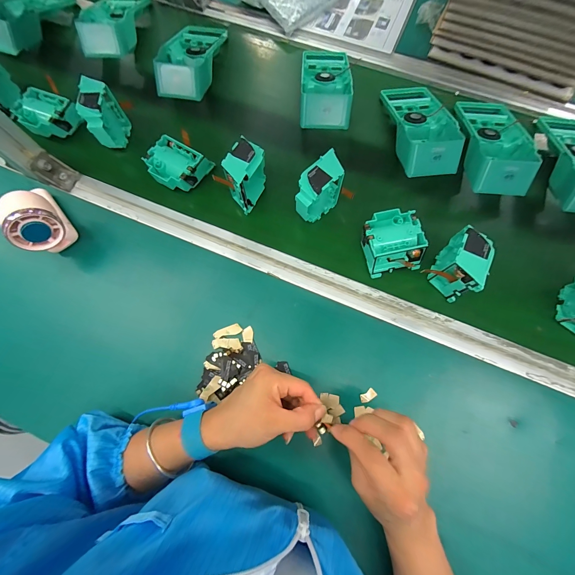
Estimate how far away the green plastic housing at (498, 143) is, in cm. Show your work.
Edges: (498, 104), (498, 195)
Actual span: about 14.1 cm
Apparent span = 195 - 104 = 91 px
Focal length: about 280 px
Distance from the camera = focal length * actual span / apparent span = 280 * 14.1 / 91 = 43.4 cm
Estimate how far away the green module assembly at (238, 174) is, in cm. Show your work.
Edges: (262, 149), (232, 197)
Actual span: about 8.3 cm
Apparent span = sqrt((262 - 232)^2 + (197 - 149)^2) = 57 px
Distance from the camera = focal length * actual span / apparent span = 280 * 8.3 / 57 = 40.8 cm
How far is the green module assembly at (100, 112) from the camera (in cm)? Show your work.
Edges: (80, 77), (125, 147)
Actual span: about 13.2 cm
Apparent span = sqrt((125 - 80)^2 + (147 - 77)^2) = 83 px
Distance from the camera = focal length * actual span / apparent span = 280 * 13.2 / 83 = 44.5 cm
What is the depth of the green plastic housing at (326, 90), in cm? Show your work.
Edges: (326, 51), (326, 129)
Actual span: about 13.1 cm
Apparent span = 129 - 51 = 78 px
Distance from the camera = focal length * actual span / apparent span = 280 * 13.1 / 78 = 47.0 cm
